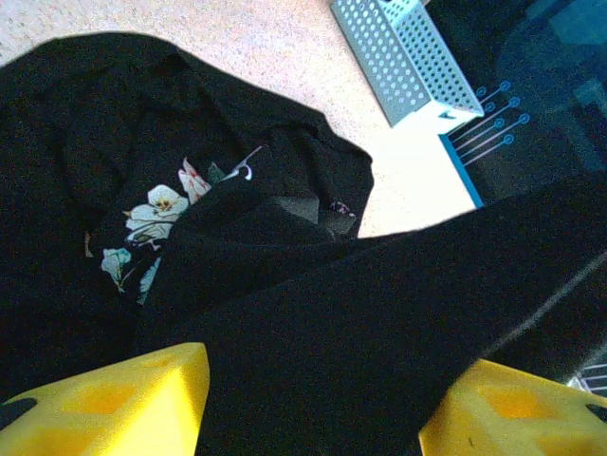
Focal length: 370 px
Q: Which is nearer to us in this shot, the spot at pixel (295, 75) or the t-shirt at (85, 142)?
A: the t-shirt at (85, 142)
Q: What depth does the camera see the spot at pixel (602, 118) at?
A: 588mm
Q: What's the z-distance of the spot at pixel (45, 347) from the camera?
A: 185mm
